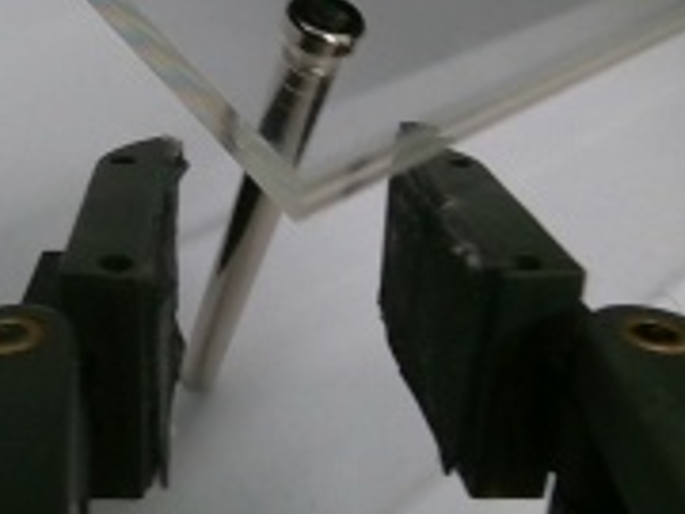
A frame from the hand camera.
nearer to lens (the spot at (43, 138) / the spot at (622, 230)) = the spot at (43, 138)
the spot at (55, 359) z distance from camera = 6.5 centimetres
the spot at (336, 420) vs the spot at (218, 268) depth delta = 3.6 centimetres
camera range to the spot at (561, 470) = 8.0 centimetres
